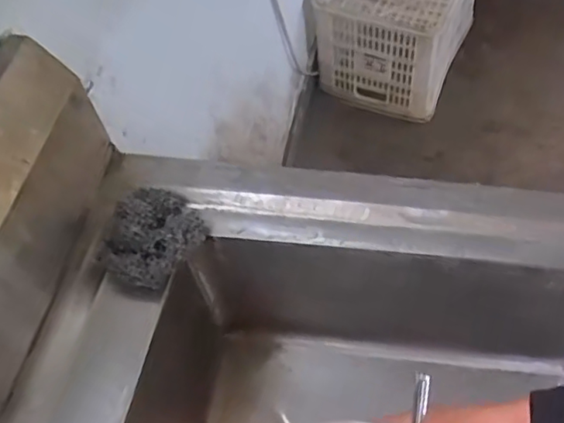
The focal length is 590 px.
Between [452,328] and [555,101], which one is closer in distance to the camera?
[452,328]

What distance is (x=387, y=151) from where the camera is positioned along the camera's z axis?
1542 mm

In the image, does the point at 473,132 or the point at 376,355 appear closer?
the point at 376,355

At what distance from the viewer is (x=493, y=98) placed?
166.6cm

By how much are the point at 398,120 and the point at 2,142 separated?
1287mm

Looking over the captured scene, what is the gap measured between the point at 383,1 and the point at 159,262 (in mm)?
1196

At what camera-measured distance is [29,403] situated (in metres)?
0.454

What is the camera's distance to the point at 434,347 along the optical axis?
24.81 inches

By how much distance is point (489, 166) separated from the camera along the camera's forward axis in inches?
59.41

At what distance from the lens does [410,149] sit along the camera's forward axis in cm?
154.8

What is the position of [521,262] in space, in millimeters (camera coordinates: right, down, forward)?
(207, 43, 480)

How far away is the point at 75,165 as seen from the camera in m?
0.522

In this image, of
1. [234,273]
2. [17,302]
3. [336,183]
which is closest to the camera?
[17,302]

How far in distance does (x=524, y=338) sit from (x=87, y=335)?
42.5 cm

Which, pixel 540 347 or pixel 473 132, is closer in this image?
pixel 540 347

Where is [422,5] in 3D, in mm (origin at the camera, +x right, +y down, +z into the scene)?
(355, -514, 1471)

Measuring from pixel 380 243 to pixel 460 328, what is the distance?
17.3 cm

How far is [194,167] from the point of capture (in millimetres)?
566

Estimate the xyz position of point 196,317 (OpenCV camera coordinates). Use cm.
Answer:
(-9.2, 11.7, 66.4)

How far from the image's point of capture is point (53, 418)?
450mm

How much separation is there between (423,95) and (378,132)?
161mm

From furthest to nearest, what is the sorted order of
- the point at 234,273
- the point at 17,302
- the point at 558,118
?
1. the point at 558,118
2. the point at 234,273
3. the point at 17,302

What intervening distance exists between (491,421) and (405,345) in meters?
0.283
